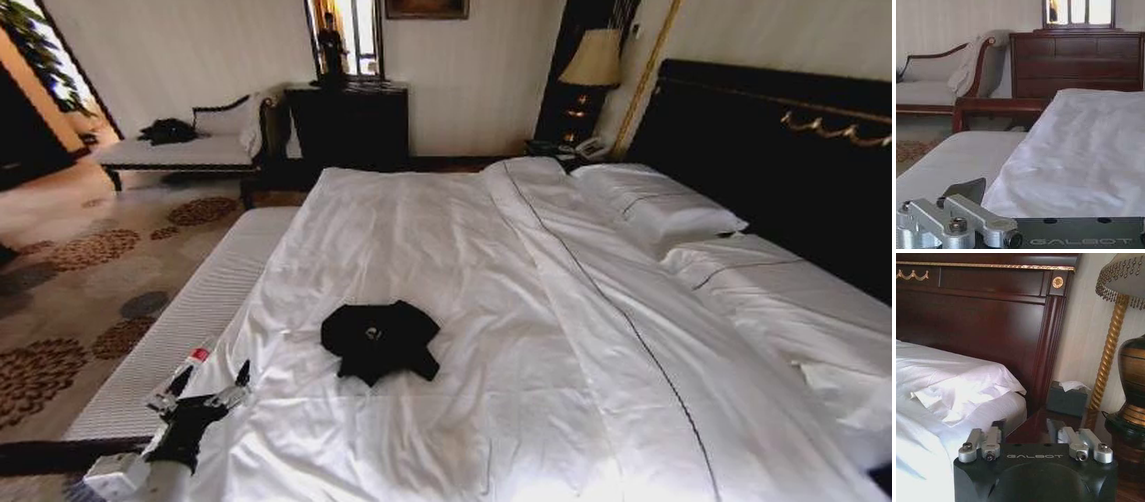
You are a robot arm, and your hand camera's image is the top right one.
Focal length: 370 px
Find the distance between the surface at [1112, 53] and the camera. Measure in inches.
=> 119 in
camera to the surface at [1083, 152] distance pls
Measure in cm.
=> 93 cm
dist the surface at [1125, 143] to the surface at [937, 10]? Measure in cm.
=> 319 cm
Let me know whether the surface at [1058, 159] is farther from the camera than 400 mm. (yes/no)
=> Yes
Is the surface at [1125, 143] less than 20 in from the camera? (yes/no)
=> No
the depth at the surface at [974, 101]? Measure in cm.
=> 183 cm
